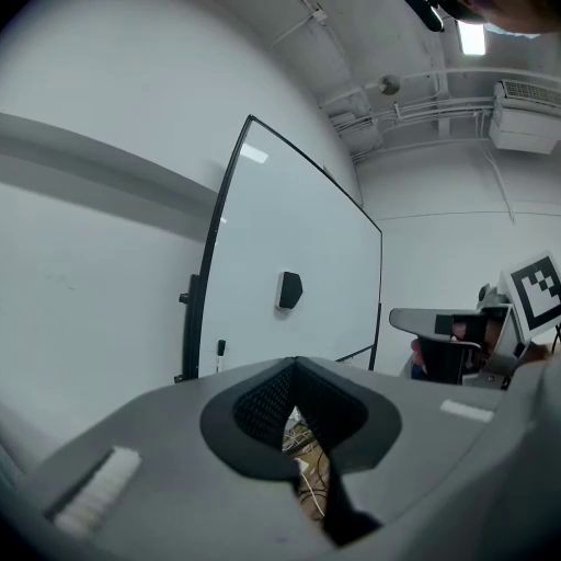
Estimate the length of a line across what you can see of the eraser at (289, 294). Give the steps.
True size ≈ 11.6 cm
Opposite edges: (289, 272), (289, 309)
Apparent size = 309 − 272 = 37 px
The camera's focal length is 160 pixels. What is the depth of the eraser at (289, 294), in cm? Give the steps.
Depth = focal length × true size / apparent size = 160 × 11.6 / 37 = 50.2 cm
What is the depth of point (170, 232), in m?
0.534
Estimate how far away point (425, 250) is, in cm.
154.6
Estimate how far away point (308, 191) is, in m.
0.625
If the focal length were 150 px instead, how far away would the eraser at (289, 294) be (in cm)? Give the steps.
Depth = focal length × true size / apparent size = 150 × 11.6 / 37 = 47.0 cm
